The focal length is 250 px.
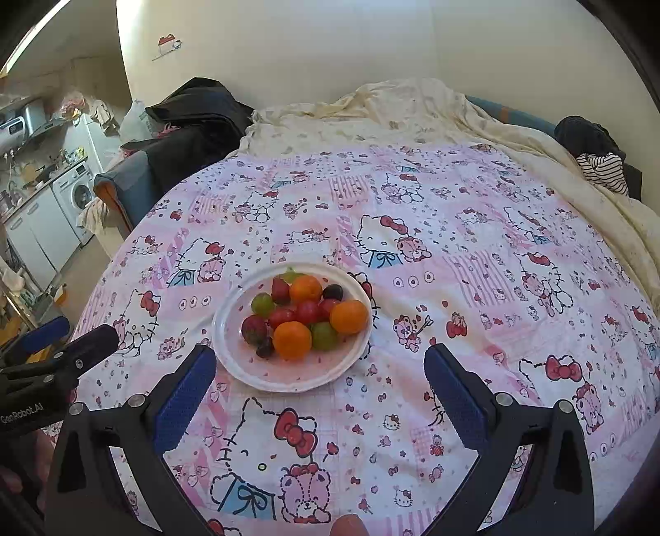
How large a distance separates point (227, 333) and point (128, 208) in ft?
1.45

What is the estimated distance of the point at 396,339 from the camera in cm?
28.6

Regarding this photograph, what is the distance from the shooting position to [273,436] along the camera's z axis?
214 millimetres

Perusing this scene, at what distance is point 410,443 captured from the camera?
18.5cm

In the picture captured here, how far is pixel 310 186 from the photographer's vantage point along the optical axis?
557 millimetres

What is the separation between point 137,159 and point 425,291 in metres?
0.72

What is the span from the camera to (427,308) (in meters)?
0.29

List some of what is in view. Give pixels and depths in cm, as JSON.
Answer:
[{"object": "rumpled cream blanket", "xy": [412, 116], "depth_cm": 105.5}, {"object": "pink cartoon-cat printed cloth", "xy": [453, 289], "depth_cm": 29.8}, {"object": "round white plastic plate", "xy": [231, 351], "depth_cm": 28.5}]

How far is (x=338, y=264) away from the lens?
0.36 metres

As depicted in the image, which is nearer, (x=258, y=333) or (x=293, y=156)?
(x=258, y=333)

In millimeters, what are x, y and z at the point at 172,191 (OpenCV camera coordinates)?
(-355, -198, 516)

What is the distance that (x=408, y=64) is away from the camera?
3.760ft

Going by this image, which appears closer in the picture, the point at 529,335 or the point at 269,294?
the point at 529,335

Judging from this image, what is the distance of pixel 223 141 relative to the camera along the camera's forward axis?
101.6 centimetres

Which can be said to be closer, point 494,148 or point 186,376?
point 186,376

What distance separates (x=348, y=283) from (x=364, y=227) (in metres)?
0.14

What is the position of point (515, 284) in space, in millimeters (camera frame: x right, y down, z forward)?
(279, 15, 283)

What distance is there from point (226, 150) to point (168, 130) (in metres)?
0.32
